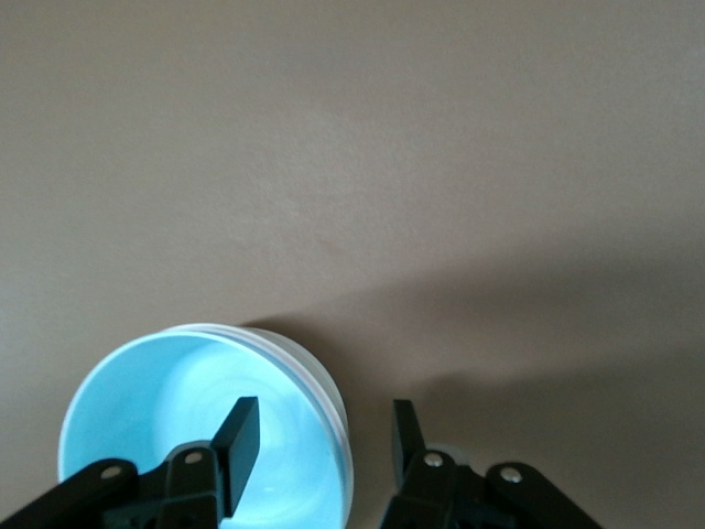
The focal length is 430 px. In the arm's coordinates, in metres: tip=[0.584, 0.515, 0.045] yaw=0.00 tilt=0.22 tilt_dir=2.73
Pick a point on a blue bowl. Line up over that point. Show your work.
Blue bowl: at (165, 430)
Where the gripper would land: (327, 421)
Error right in the picture ≈ -0.089 m
Error up in the picture ≈ -0.021 m
Picture right, in the arm's axes = (cos(yaw), sin(yaw)) = (cos(0.00), sin(0.00)) = (1.000, 0.000)
Picture up, in the arm's axes = (-sin(yaw), cos(yaw)) = (0.000, 1.000)
Move = error right · picture right + error up · picture up = -0.089 · (1.000, 0.000) + (-0.021) · (0.000, 1.000) = (-0.089, -0.021) m
Goal = tip + move = (0.584, 0.515) + (-0.089, -0.021) = (0.495, 0.494) m
Length of the move = √((-0.089)² + (-0.021)²) = 0.091 m
Lined up to begin with (within 0.02 m)? 0.091 ≥ 0.02, so no
